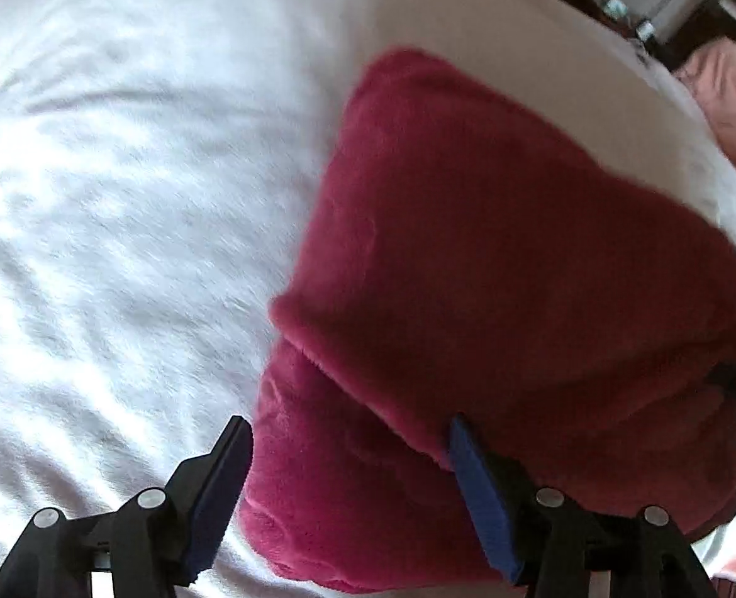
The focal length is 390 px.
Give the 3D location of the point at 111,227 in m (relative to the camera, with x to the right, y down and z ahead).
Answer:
(-0.173, -0.051, 0.222)

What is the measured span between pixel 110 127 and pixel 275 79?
14.0 cm

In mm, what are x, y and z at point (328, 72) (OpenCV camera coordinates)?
(-32, -192, 290)

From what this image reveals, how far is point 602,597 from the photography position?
199mm

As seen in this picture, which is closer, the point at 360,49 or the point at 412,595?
the point at 412,595

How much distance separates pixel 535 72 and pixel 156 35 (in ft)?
1.289

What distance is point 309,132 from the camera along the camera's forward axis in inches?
10.49

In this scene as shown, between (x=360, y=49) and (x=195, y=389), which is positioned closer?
(x=195, y=389)

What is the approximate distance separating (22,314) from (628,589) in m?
0.326

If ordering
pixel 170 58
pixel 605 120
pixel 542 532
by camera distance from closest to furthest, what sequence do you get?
pixel 542 532 < pixel 170 58 < pixel 605 120

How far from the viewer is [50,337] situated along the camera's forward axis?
0.193 m

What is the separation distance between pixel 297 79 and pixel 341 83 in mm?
37

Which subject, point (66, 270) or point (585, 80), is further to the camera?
point (585, 80)

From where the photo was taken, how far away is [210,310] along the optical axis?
0.218 meters

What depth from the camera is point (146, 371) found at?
0.201 meters

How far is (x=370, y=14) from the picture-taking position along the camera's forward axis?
317 mm

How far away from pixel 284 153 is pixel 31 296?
0.679 ft

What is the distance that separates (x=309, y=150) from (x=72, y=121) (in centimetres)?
20.9

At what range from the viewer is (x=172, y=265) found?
0.728 ft

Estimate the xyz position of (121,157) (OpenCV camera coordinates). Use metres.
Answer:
(-0.181, -0.109, 0.237)

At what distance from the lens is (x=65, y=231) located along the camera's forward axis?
213 mm

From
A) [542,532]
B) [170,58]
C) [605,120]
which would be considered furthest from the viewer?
[605,120]

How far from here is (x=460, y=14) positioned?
1.151ft
